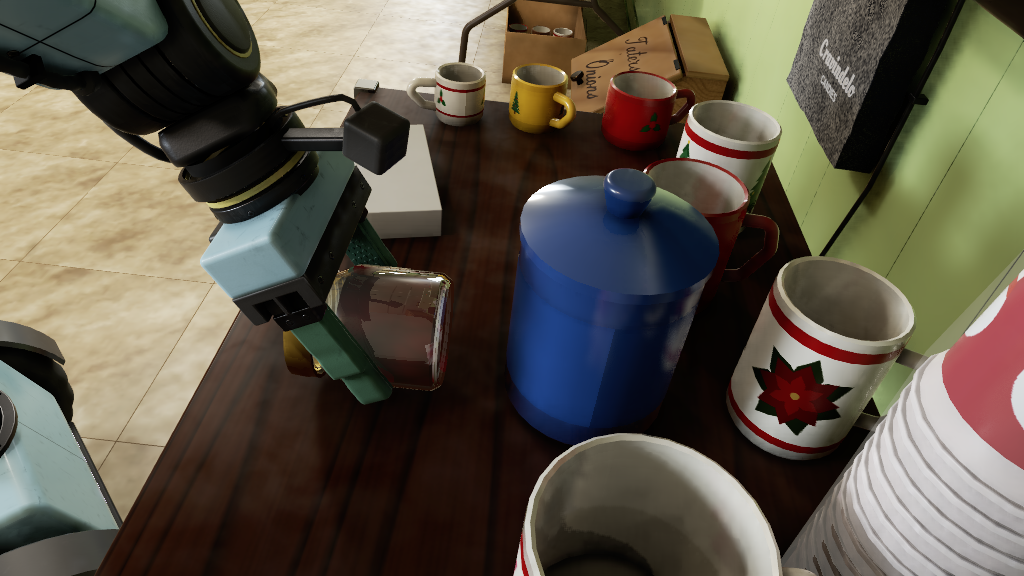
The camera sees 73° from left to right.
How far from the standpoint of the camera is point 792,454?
0.446 metres

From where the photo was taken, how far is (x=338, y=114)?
2369mm

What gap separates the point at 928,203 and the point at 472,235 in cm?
51.9

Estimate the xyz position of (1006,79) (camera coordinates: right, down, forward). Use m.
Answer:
(0.471, -0.199, 0.659)

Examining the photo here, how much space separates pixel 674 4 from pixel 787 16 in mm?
1156

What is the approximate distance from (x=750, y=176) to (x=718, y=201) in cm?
6.7

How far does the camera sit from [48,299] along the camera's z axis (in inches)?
62.35

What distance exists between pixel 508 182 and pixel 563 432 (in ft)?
1.027

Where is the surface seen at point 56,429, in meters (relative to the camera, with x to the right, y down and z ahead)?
(-0.680, 0.211, 1.034)

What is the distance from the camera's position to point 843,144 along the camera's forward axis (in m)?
0.861

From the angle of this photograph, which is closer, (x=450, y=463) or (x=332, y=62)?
(x=450, y=463)

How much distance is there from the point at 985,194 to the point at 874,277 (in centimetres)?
34.5

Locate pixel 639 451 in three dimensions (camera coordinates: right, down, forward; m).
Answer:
(0.059, 0.076, 0.322)

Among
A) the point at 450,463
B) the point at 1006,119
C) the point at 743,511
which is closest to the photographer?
the point at 743,511

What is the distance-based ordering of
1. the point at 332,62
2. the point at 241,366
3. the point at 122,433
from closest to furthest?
the point at 241,366 < the point at 122,433 < the point at 332,62

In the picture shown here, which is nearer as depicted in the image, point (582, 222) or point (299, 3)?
point (582, 222)

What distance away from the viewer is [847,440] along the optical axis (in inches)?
18.52

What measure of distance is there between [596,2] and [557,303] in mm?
2035

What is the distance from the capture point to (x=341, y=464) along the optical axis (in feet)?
1.376

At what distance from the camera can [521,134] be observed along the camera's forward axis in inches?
29.66

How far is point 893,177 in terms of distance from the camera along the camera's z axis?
2.750 ft

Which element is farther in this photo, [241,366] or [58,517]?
[58,517]

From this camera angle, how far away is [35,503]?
0.827 meters
